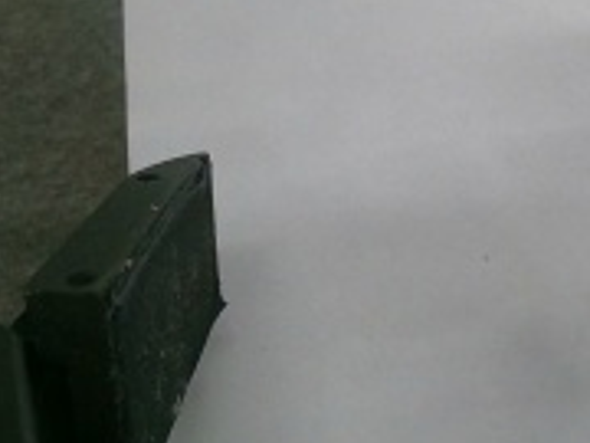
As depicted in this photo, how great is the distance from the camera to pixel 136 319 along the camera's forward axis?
75mm

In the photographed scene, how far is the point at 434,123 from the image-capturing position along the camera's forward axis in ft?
0.46

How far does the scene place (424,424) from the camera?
0.12 meters

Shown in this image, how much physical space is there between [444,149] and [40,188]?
0.80 m

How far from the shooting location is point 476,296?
0.13m

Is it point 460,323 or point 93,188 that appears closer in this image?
point 460,323

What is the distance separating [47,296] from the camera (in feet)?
0.23

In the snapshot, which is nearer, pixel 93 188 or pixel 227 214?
pixel 227 214

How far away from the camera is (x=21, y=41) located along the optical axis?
942mm

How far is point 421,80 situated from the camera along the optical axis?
5.68 inches

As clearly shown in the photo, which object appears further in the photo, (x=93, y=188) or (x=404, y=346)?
(x=93, y=188)

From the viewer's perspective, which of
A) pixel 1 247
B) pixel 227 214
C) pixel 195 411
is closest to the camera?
pixel 195 411

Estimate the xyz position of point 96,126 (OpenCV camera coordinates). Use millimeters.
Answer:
(-239, -118, 900)

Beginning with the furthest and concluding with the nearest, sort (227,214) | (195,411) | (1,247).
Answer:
(1,247), (227,214), (195,411)

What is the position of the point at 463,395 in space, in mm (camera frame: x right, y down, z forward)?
(30, 30, 123)

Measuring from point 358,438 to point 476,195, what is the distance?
50 mm

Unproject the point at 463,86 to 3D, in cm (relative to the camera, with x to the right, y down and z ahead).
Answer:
(3.5, -2.8, 14.4)

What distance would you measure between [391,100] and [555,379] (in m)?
0.06

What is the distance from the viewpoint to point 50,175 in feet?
2.88

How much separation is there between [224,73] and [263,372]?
6.2 centimetres

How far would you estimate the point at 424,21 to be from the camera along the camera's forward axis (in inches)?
5.88

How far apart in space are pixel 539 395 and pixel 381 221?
0.138ft

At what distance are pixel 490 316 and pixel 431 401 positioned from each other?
0.02 meters
